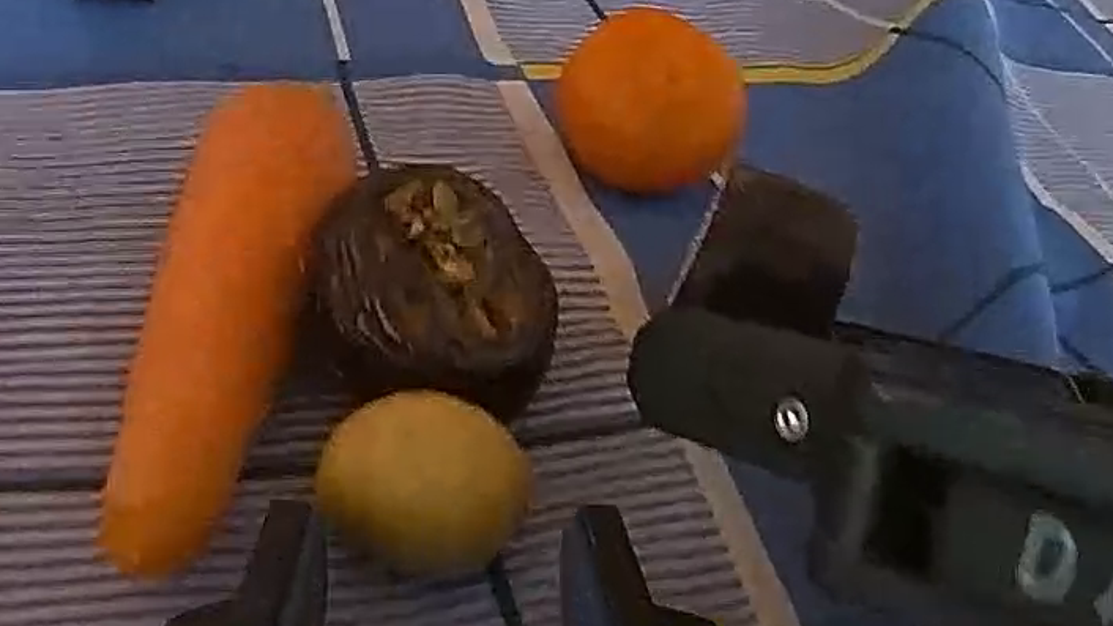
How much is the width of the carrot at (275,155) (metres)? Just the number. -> 0.022
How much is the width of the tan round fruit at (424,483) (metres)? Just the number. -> 0.028
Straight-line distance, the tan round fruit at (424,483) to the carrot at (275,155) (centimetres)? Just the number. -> 6.4
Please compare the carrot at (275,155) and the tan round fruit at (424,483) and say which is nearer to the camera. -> tan round fruit
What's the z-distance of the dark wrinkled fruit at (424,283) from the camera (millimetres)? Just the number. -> 140
